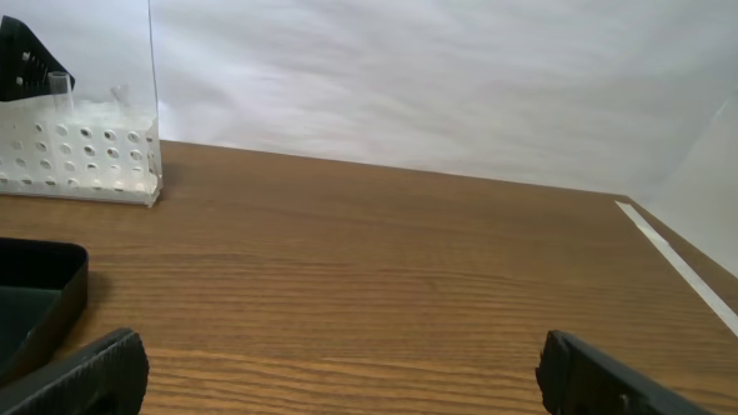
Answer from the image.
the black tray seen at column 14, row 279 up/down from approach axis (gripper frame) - 11.3 cm down
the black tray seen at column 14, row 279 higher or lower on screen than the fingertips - higher
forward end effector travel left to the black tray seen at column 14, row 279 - 18.5 cm
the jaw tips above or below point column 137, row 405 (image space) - above
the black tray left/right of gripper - left
